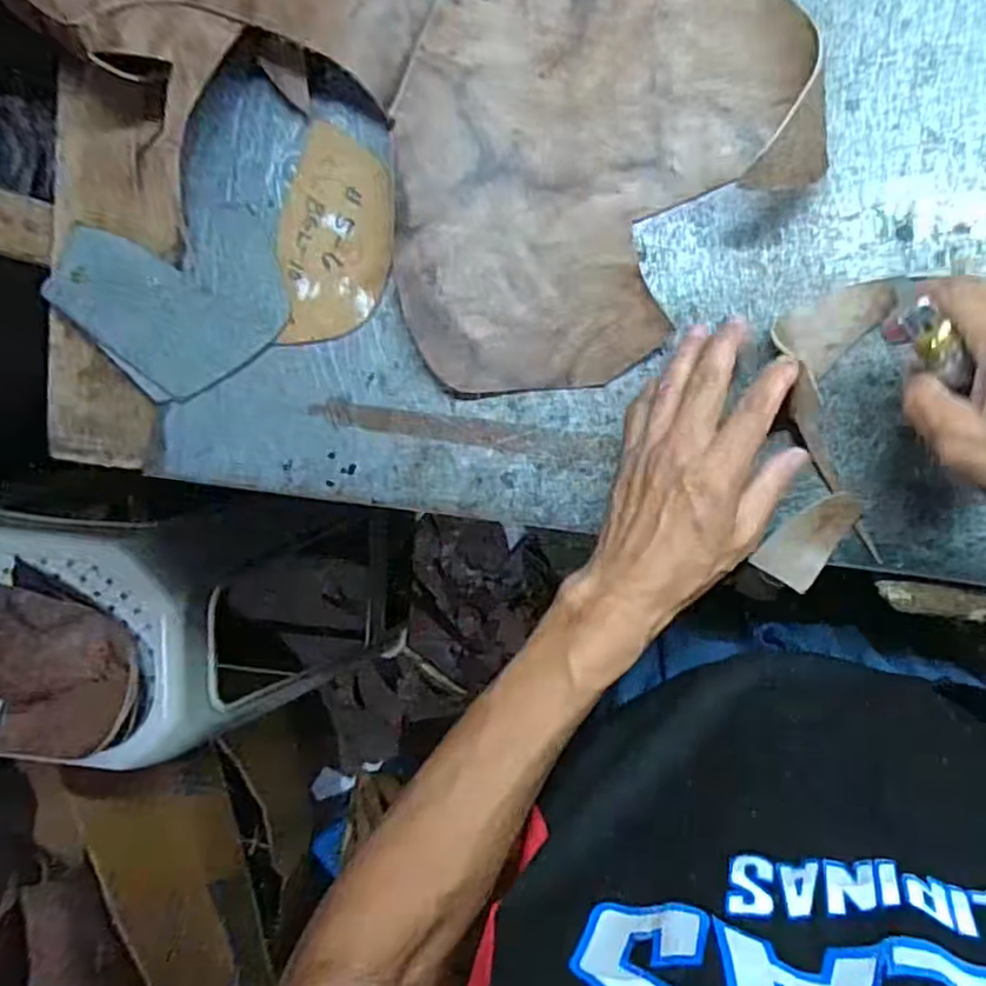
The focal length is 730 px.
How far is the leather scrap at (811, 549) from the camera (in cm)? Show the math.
Endpoints: (844, 492), (763, 586)
Physical size ≈ 7.4 cm
Size in the image = √((844 − 763)² + (586 − 492)²) = 124 px
Depth = focal length × physical size ÷ size in the image = 730 × 7.4 ÷ 124 = 43.6 cm
